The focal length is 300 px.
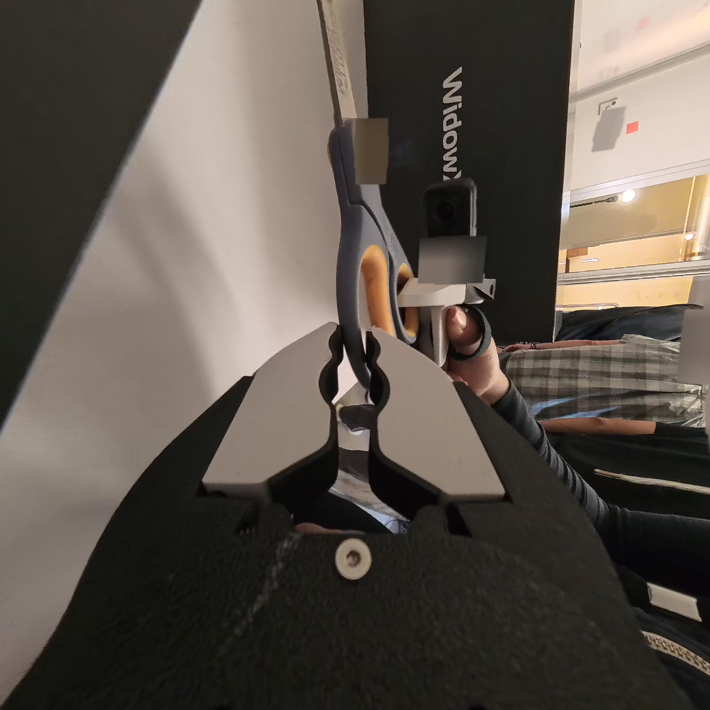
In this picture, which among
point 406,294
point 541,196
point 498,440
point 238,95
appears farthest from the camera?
point 541,196

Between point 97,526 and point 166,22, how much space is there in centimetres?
30.6

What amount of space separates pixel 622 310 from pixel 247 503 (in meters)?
2.029

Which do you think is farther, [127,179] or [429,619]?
[127,179]

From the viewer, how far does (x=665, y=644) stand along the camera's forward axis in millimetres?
232

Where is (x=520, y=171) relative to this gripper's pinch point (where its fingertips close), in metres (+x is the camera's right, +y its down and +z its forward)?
(0.209, -0.221, 0.232)

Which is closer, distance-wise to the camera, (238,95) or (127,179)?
(127,179)

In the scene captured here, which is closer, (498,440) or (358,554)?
(358,554)

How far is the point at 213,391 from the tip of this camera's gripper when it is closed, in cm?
21.3

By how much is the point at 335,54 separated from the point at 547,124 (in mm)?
254

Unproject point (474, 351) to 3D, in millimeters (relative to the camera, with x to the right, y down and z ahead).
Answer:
(86, -3, 214)

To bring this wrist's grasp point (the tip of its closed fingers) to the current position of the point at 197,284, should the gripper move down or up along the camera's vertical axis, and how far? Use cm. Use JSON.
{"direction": "up", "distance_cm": 5.5}

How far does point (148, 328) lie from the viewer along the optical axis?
0.249m

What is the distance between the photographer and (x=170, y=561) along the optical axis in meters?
0.051

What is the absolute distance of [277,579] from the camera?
0.046 metres

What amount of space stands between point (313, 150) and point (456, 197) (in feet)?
0.775

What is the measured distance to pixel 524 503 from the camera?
6.2cm

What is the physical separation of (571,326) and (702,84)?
2591 millimetres

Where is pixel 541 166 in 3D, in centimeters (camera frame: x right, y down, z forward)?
(22.6, -22.9, 36.2)

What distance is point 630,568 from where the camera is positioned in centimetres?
33.5

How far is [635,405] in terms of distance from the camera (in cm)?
117.9

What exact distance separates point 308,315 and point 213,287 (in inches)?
5.14

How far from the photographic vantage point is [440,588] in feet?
0.150

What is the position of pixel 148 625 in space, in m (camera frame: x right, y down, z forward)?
(-0.029, 0.038, 0.041)

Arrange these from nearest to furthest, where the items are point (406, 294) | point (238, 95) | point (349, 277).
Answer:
point (349, 277) < point (406, 294) < point (238, 95)

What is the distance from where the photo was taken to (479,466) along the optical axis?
6.9cm

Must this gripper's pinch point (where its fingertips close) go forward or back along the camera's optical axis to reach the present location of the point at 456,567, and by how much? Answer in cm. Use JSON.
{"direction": "back", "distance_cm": 9.5}
